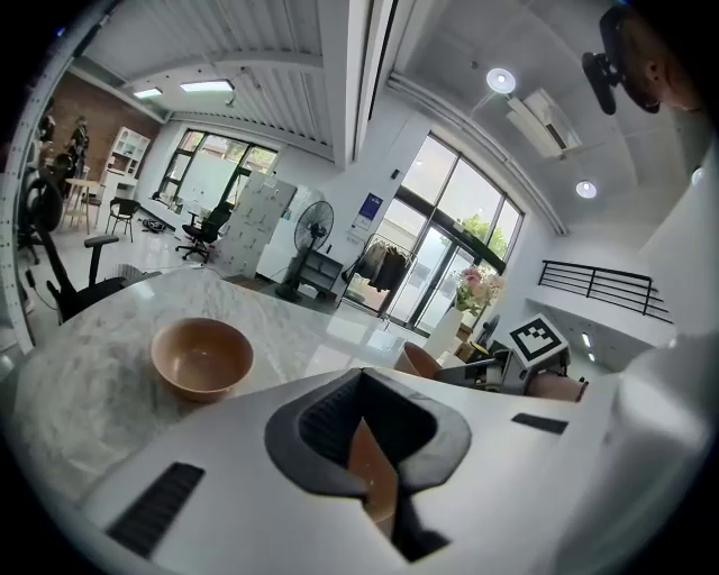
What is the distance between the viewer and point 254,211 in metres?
2.443

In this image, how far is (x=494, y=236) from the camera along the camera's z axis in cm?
365.2

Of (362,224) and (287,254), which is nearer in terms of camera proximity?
(287,254)

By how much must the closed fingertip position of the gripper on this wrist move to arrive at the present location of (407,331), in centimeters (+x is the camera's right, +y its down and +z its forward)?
(106.9, 96.5, 355.8)

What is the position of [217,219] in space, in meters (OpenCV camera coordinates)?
(-2.652, -1.259, 2.505)

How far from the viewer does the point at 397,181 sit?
2965 mm

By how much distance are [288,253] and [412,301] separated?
2816 millimetres

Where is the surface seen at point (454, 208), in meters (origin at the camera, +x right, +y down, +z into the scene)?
(2.200, -1.819, 3.426)

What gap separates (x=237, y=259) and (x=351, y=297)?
228.7 cm

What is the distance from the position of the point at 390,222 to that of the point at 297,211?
1.831 m

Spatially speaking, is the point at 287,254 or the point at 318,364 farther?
the point at 287,254

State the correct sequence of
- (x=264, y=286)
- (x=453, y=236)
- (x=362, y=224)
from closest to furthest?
1. (x=264, y=286)
2. (x=362, y=224)
3. (x=453, y=236)

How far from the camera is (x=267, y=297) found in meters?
0.437

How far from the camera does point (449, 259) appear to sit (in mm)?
3685

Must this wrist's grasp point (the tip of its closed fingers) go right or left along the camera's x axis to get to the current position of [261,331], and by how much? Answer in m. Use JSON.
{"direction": "left", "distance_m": 0.198}

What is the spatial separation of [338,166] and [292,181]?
90.3 centimetres

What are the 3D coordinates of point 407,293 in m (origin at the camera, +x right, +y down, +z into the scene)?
(1.083, 0.158, 3.746)

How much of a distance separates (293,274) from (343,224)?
4.183ft

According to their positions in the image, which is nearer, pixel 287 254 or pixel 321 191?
pixel 287 254

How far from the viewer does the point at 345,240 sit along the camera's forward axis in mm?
3067

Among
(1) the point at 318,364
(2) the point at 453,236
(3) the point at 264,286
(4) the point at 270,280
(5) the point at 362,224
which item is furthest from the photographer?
(2) the point at 453,236

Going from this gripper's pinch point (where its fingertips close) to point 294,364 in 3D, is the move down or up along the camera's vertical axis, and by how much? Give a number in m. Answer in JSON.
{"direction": "down", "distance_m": 0.081}

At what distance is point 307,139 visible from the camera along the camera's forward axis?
2556 millimetres

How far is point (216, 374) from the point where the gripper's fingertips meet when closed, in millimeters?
208

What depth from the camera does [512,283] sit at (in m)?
3.546

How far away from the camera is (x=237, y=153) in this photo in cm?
272.3

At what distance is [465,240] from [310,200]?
3.477m
